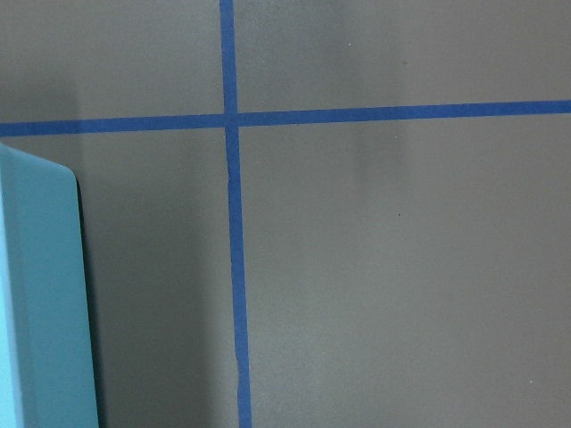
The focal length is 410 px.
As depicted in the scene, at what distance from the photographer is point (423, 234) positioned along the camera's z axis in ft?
1.061

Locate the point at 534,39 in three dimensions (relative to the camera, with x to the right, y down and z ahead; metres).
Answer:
(0.194, -0.135, 0.320)

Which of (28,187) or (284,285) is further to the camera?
(284,285)

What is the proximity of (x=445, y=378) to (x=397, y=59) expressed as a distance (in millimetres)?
255

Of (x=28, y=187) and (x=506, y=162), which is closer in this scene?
(x=28, y=187)

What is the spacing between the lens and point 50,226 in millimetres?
261

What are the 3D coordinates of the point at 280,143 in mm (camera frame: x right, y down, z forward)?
(-4, -53, 317)

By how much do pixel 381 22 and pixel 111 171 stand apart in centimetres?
23.5

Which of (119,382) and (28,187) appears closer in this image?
(28,187)

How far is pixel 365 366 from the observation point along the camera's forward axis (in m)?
0.326

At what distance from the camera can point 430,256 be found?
32.4 cm

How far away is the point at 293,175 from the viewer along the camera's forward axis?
31.8 cm

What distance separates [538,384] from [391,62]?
28.3 centimetres

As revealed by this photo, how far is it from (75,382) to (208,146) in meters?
0.190

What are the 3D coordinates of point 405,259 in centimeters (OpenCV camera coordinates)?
(9.4, 3.7, 32.4)

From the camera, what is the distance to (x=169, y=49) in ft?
1.021

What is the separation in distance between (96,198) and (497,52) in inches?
12.95

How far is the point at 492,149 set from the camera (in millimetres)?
322

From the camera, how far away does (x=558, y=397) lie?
1.089 feet

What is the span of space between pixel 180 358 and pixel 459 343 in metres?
0.220

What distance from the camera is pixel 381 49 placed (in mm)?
316
